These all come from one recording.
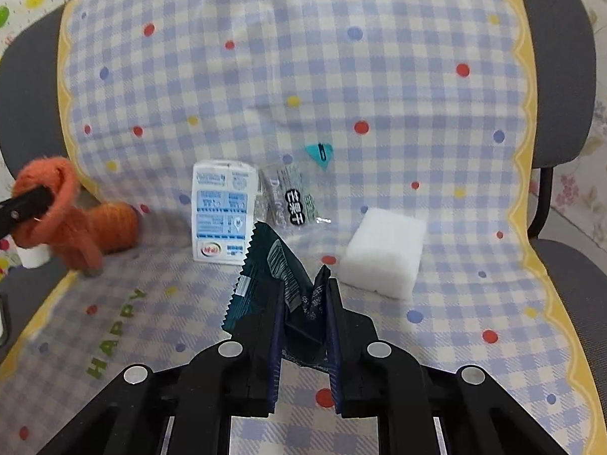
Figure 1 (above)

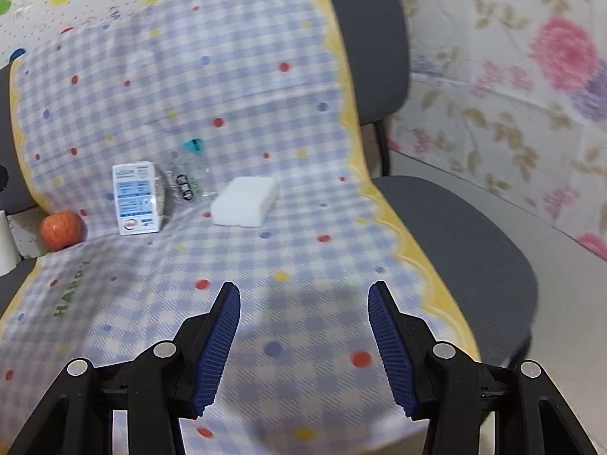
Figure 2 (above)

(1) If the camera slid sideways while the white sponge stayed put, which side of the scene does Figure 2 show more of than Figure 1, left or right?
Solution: Right.
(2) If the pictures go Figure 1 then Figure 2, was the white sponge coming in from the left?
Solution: No.
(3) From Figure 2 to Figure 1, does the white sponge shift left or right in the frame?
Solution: Right.
